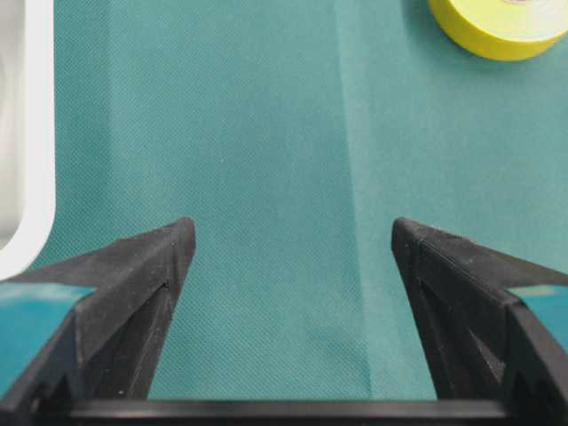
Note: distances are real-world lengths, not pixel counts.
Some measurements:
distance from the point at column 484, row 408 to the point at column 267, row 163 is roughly 180 mm
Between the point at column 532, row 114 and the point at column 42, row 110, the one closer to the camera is the point at column 42, row 110.
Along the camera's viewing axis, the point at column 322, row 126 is 260 mm out.
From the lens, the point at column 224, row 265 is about 243 mm away.
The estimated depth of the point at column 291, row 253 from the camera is 247 mm.
